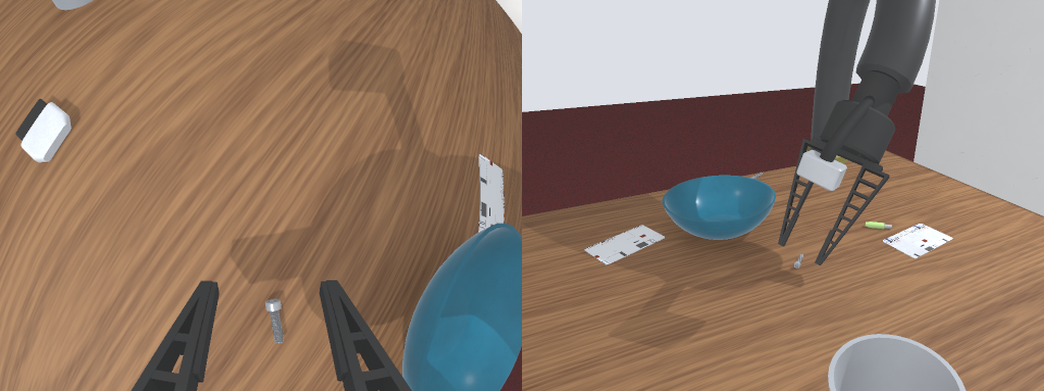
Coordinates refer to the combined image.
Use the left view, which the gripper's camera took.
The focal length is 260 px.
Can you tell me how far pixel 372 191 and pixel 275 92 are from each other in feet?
0.273

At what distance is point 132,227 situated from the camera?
11.9 cm

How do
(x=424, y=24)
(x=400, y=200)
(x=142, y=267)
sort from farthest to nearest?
(x=424, y=24) → (x=400, y=200) → (x=142, y=267)

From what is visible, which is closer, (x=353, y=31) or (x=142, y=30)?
(x=142, y=30)

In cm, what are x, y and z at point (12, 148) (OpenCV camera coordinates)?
(-15.0, -2.8, 10.6)

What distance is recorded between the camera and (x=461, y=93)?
19.3 cm

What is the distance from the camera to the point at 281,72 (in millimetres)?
149

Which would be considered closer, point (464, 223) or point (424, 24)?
point (464, 223)

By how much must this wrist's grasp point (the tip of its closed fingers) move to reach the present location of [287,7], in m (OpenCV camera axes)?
(0.015, -0.177, 0.059)

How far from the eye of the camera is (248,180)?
135mm

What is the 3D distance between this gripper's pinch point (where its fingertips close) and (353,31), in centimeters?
19.1

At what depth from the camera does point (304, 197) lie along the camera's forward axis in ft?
0.459

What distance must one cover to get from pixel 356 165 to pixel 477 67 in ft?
0.841

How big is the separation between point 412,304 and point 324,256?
0.260 feet

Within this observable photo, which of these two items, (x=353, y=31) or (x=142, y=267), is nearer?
(x=142, y=267)

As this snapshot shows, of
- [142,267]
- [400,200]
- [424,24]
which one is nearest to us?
[142,267]

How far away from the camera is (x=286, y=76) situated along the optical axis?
0.488ft

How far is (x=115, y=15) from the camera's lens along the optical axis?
0.131 meters

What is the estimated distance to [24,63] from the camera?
0.112 m

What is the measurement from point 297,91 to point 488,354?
0.262m

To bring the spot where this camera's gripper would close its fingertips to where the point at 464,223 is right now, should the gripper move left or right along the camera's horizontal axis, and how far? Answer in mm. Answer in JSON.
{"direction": "right", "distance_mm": 163}

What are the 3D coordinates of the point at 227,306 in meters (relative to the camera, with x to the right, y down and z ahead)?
(-0.017, 0.056, 0.123)

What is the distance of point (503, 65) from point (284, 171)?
420 mm

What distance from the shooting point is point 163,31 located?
0.447 feet

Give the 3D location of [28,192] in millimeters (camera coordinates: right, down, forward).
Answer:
(-130, -2, 107)

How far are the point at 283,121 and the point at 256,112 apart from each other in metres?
0.016
